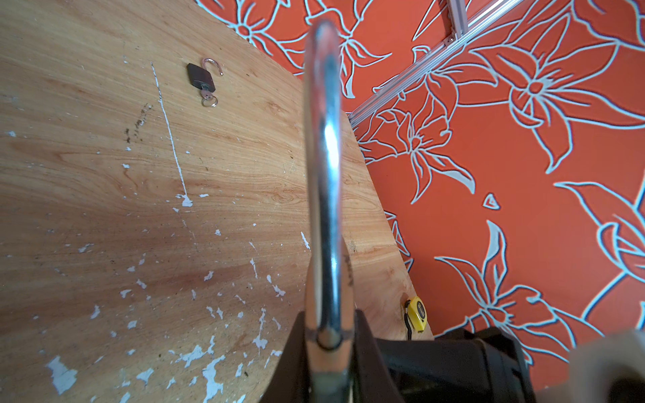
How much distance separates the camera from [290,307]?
28.4 cm

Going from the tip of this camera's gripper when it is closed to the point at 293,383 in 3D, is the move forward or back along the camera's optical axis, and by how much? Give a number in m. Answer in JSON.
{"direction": "back", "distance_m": 0.035}

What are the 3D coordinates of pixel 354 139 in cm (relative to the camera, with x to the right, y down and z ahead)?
(8.8, -16.5, 74.3)

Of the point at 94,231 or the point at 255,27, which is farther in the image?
the point at 255,27

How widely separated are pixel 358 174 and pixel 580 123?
50.7 cm

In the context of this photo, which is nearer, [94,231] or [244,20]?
[94,231]

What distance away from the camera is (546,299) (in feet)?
1.68

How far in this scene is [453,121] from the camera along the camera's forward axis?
0.66m

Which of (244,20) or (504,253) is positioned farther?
(504,253)

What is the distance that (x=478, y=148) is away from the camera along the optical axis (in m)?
0.62

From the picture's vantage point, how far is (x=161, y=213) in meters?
0.22

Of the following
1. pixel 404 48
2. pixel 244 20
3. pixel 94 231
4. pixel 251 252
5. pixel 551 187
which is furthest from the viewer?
pixel 404 48

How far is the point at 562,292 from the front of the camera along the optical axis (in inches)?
19.67

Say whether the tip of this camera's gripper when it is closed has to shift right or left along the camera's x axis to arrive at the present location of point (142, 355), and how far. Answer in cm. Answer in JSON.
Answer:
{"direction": "left", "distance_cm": 13.7}

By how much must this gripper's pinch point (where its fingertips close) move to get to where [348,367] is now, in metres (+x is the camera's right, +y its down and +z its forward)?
(0.006, -0.007, -0.034)

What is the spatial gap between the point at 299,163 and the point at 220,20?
1.038ft

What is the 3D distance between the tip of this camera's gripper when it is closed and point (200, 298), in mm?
173

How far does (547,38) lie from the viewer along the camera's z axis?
555 mm

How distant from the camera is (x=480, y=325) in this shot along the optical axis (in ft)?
1.91

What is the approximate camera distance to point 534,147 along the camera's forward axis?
1.805ft

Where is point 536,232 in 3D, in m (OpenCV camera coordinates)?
(0.492, 0.086, 0.534)

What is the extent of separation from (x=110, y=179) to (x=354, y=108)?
2.445 ft

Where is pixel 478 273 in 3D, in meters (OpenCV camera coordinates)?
(0.395, 0.196, 0.594)

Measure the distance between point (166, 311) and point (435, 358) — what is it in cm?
20.4

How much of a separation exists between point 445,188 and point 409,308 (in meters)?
0.34

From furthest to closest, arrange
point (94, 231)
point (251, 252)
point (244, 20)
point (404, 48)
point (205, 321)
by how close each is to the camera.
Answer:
1. point (404, 48)
2. point (244, 20)
3. point (251, 252)
4. point (205, 321)
5. point (94, 231)

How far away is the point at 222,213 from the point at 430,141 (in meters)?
0.64
